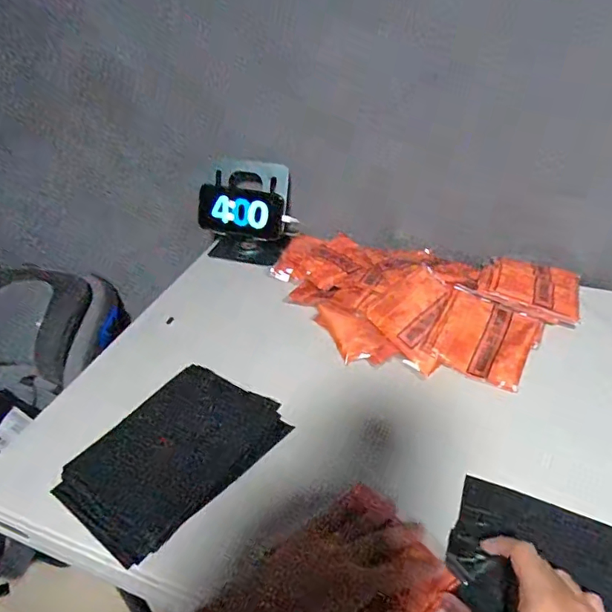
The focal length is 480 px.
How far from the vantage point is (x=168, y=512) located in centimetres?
48.9

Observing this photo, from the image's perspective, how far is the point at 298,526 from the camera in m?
0.436

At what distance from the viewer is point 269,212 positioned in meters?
0.820

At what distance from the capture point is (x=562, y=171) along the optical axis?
762 mm

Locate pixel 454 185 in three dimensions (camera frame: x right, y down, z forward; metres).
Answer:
(0.258, -0.209, 0.839)

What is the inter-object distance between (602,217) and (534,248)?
10.7 cm

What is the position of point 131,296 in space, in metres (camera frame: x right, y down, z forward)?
(-0.426, -0.023, 1.180)

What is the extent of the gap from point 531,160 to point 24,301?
1155 mm

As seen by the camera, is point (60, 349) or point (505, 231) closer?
point (505, 231)

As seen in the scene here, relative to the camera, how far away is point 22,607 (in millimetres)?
1093

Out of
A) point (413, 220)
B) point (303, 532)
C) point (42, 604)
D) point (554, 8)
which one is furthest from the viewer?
point (42, 604)

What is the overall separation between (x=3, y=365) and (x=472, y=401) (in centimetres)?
115.0

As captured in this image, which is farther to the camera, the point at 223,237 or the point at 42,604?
the point at 42,604

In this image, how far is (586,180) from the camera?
74.6 cm

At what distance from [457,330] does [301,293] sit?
0.786ft

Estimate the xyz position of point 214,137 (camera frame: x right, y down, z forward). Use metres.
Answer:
(-0.155, -0.284, 0.818)

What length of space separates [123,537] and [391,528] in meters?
0.257

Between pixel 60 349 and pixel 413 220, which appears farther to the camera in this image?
pixel 60 349

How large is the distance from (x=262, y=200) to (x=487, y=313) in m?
0.404

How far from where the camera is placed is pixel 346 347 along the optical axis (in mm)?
654

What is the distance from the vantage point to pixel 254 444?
549mm

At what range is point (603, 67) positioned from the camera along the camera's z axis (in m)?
0.681

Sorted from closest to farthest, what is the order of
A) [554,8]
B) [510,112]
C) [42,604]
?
[554,8]
[510,112]
[42,604]
